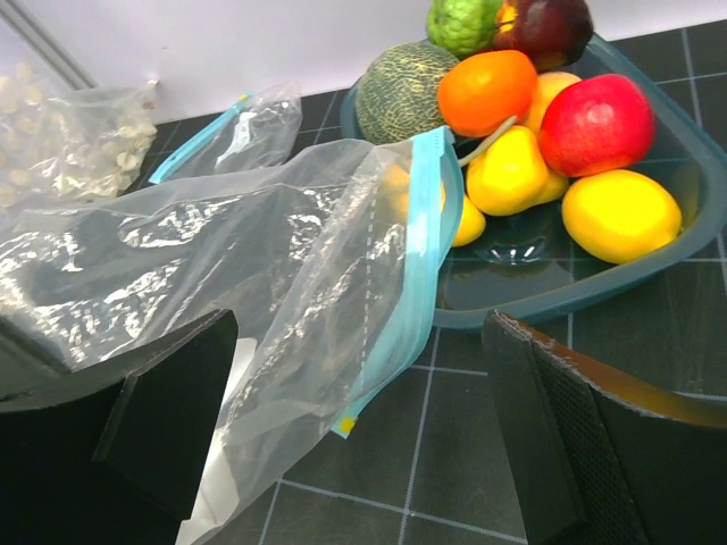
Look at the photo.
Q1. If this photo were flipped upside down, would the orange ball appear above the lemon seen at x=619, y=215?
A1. no

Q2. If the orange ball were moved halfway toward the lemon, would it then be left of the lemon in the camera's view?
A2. yes

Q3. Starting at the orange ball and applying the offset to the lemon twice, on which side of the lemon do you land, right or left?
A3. right

